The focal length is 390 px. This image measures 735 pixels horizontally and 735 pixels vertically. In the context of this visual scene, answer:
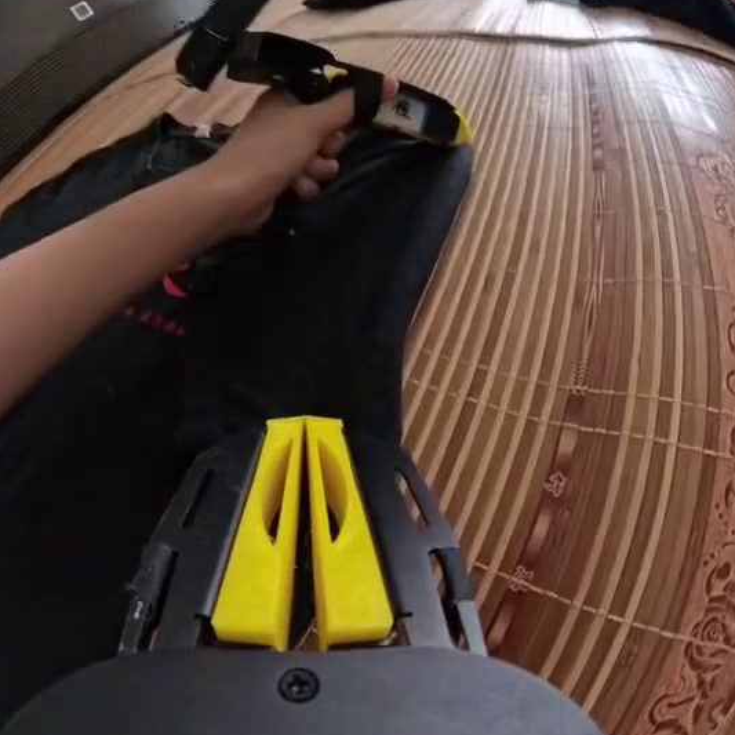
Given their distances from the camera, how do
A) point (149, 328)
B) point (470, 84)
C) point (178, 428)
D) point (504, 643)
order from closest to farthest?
point (504, 643) → point (178, 428) → point (149, 328) → point (470, 84)

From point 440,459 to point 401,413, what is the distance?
3.7cm

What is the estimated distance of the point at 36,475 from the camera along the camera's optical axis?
0.25 m

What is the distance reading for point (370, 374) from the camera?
243mm

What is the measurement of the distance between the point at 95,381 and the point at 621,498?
388mm

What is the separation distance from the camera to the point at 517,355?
9.18 inches

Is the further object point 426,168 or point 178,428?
point 426,168

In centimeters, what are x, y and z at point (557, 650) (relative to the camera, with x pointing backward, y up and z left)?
(-14.2, -12.7, -9.4)

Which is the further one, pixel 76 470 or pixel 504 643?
pixel 76 470

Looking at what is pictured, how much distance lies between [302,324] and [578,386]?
0.589 ft

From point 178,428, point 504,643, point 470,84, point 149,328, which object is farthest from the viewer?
point 470,84

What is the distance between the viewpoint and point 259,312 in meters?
0.28

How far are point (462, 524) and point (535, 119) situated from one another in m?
0.40

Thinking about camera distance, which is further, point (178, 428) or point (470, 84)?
point (470, 84)

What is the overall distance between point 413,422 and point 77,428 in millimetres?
272

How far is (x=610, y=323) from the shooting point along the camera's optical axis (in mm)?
223

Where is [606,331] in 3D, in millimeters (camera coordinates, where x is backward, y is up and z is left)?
(-221, 22, -150)

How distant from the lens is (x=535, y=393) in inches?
8.64

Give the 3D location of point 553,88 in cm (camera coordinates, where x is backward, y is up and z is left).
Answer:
(-37.9, 33.1, -24.0)

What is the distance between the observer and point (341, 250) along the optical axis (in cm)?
28.9

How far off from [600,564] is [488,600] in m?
0.06

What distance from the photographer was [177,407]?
0.26m

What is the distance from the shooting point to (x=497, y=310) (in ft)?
0.82
